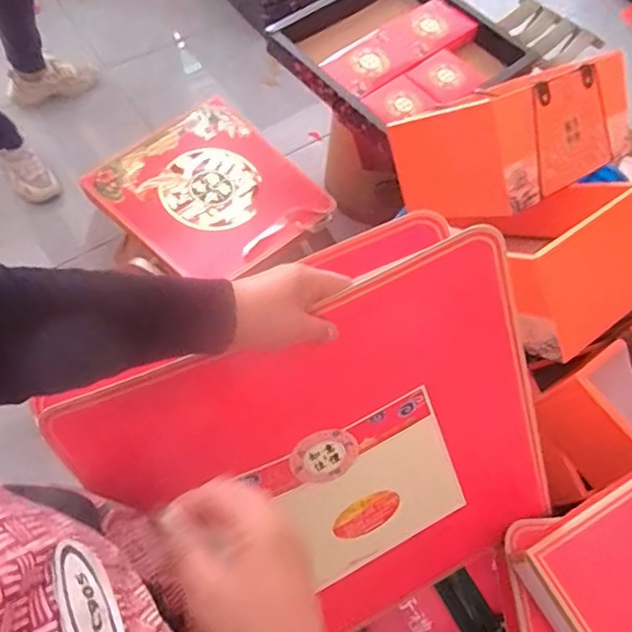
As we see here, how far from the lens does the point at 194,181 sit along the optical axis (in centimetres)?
129.0

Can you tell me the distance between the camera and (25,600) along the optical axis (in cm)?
17.3

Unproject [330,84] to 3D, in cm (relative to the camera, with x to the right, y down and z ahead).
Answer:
(3.1, -48.4, 113.0)

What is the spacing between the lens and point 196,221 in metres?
1.244

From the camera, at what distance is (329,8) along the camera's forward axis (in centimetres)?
126.8

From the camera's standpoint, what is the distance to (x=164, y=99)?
177.2 cm

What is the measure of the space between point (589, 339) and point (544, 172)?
0.281 m

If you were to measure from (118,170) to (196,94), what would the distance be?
663 mm

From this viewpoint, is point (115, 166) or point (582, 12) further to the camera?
point (582, 12)

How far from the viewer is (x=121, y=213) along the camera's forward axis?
1.228 meters

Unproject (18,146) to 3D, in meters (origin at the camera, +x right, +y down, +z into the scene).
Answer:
(-0.771, -0.440, 1.398)

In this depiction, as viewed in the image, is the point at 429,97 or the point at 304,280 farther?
the point at 429,97

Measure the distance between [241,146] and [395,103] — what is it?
45.3 centimetres

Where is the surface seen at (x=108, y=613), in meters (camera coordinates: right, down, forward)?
(-0.076, 0.110, 0.199)

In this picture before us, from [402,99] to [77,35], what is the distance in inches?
45.67

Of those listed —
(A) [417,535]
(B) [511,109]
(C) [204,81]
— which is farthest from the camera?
(C) [204,81]

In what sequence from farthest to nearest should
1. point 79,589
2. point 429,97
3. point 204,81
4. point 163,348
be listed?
point 204,81
point 429,97
point 163,348
point 79,589

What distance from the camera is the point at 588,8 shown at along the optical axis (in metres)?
2.089

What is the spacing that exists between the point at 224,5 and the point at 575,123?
1536mm

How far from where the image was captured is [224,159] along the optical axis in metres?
1.336

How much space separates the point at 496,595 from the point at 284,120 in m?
1.845

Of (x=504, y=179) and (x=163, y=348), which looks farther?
(x=504, y=179)

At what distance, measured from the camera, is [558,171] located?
90.1 cm
